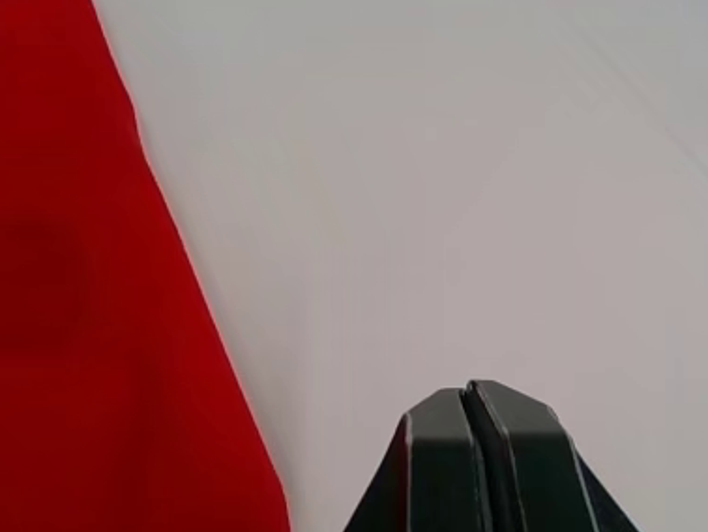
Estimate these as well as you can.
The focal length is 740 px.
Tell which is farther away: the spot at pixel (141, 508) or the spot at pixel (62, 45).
The spot at pixel (62, 45).

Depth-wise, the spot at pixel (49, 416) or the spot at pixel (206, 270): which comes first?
The spot at pixel (49, 416).

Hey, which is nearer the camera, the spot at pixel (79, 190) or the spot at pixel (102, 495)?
The spot at pixel (102, 495).

